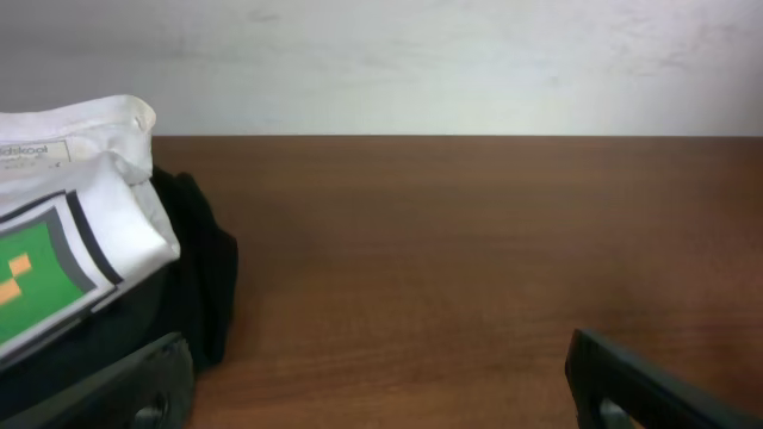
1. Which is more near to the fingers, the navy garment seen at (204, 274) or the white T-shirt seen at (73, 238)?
The white T-shirt.
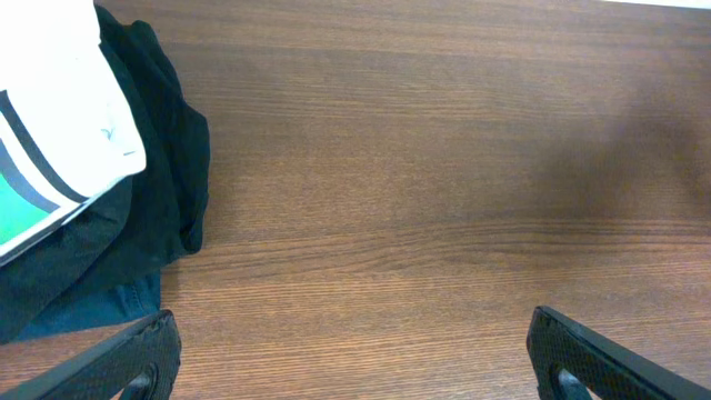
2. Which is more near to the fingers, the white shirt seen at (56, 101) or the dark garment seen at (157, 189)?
The white shirt.
